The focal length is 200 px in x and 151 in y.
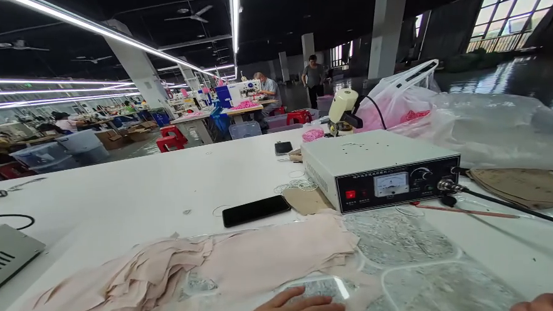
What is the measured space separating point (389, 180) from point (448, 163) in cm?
13.3

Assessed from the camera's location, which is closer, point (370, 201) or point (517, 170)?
point (370, 201)

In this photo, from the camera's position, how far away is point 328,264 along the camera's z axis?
0.928 feet

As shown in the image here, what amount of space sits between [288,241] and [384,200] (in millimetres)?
236

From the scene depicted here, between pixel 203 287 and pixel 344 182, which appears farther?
pixel 344 182

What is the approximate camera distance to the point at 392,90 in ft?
2.73

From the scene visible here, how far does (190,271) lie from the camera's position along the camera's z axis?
0.31 meters

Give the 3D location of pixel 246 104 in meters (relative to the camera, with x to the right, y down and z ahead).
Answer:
(-0.466, -1.011, 3.230)

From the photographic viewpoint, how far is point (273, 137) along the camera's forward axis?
1.04m

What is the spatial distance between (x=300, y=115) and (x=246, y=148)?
3.30 m

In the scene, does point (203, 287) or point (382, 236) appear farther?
point (382, 236)

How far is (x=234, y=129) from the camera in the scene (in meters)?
3.35

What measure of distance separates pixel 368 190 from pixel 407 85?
0.67 meters

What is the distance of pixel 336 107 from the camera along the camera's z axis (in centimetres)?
87.1

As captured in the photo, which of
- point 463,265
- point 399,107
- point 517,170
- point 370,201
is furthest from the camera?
point 399,107

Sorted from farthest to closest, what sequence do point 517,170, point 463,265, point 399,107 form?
point 399,107
point 517,170
point 463,265

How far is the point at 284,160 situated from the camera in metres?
0.79

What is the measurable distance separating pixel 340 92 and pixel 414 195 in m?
0.63

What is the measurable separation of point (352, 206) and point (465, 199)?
0.25 meters

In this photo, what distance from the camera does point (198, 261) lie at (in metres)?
0.32

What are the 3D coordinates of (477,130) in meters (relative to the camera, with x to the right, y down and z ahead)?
(0.552, -0.087, 0.583)

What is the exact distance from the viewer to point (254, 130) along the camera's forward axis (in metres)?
3.42

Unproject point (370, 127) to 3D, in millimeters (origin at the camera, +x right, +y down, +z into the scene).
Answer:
(385, -146, 865)
